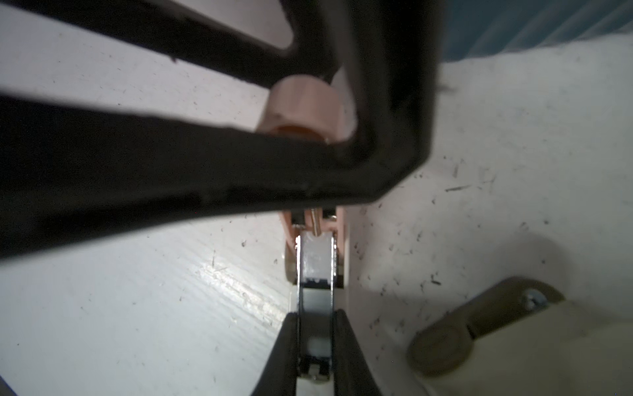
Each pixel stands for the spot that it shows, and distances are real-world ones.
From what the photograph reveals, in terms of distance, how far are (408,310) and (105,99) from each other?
0.211 metres

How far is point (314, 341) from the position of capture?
8.9 centimetres

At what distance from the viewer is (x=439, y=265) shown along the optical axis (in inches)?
4.03

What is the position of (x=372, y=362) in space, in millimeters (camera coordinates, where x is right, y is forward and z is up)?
(26, 101, -71)

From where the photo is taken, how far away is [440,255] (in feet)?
0.338

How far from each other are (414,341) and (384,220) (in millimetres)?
50

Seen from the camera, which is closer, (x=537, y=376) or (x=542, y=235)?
(x=537, y=376)

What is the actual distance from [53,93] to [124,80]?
0.053 meters

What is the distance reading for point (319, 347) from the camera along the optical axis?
88mm

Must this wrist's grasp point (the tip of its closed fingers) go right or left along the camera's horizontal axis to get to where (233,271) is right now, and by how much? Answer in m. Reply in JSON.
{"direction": "left", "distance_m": 0.042}

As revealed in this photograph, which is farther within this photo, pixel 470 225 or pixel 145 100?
pixel 145 100

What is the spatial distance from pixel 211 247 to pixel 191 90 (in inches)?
3.48

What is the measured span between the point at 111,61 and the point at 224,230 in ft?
0.438

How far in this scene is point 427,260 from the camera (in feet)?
0.339

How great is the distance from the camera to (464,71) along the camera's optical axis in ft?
0.370

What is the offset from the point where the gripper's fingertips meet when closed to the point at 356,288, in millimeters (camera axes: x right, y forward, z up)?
(20, 12, 9)

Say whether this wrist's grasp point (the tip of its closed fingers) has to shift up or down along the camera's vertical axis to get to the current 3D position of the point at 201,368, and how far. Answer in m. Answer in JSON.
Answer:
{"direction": "down", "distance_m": 0.030}

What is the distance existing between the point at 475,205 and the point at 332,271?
73 mm

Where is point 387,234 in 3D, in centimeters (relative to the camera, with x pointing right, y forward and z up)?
(3.5, 10.7, -1.8)

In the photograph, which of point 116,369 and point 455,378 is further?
point 116,369

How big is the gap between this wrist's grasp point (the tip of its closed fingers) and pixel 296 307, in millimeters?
11

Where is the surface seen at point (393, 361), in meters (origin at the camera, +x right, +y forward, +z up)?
(0.035, 0.100, -0.070)

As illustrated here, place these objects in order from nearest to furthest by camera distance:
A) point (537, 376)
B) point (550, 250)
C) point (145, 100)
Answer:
point (537, 376)
point (550, 250)
point (145, 100)

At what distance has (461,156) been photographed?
10.7 centimetres

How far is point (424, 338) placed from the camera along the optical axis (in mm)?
93

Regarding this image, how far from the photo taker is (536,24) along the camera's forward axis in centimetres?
8.7

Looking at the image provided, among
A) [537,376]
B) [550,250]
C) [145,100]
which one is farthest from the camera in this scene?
[145,100]
